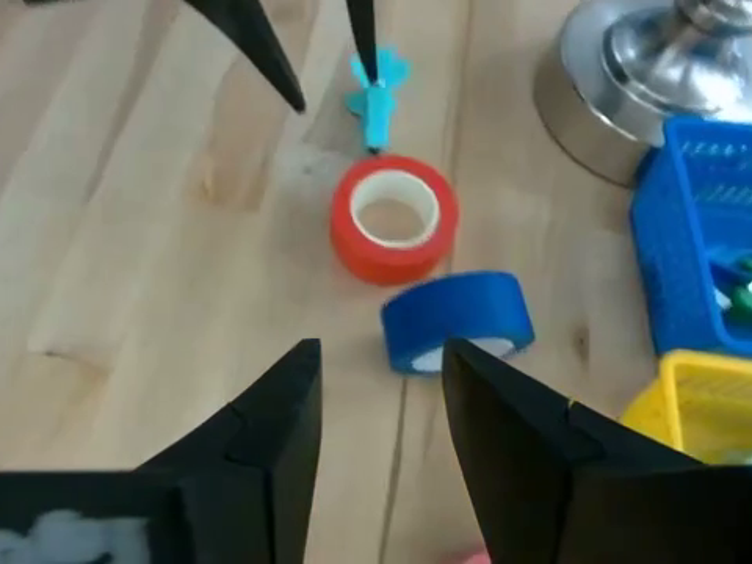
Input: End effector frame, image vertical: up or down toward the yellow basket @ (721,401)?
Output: Needs to go down.
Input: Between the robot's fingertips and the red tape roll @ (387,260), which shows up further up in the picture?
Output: In the picture, the red tape roll @ (387,260) appears further up.
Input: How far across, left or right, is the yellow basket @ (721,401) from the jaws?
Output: 148 millimeters right or so.
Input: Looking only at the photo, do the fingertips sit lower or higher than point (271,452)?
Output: In the photo, the fingertips appear higher than point (271,452).
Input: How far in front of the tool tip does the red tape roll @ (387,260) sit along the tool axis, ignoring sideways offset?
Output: Looks like 128 millimeters.
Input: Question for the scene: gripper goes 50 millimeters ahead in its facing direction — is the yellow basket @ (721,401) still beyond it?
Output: yep
